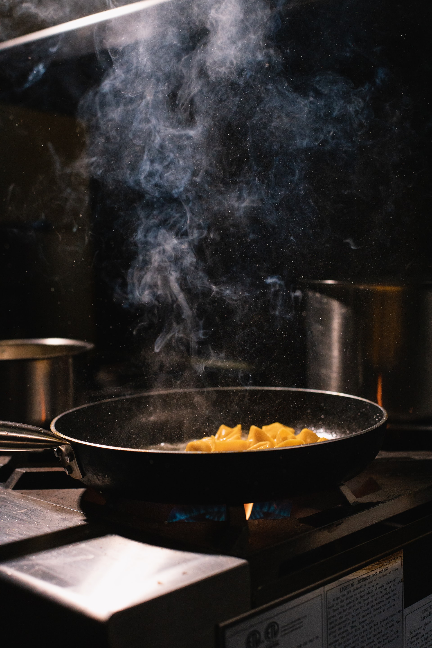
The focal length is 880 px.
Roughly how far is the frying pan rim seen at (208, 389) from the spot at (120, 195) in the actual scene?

approx. 31.2 cm

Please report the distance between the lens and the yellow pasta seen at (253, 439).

approx. 70.9 cm

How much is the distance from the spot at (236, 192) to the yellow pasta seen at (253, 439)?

approx. 32.6 cm

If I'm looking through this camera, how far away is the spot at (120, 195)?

approx. 102.3 cm

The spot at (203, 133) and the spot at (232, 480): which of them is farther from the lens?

the spot at (203, 133)

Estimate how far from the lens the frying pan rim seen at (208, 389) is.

approx. 81.6 cm

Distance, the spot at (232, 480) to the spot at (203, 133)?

approx. 46.1 cm

